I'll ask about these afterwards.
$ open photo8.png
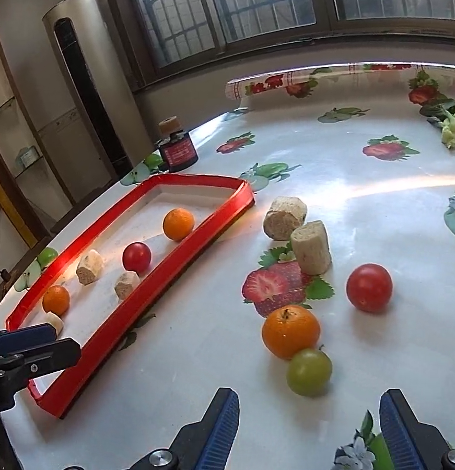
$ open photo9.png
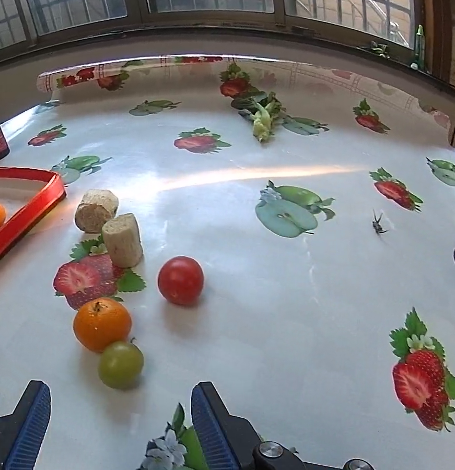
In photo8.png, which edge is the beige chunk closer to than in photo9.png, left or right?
right
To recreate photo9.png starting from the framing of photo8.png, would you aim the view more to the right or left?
right
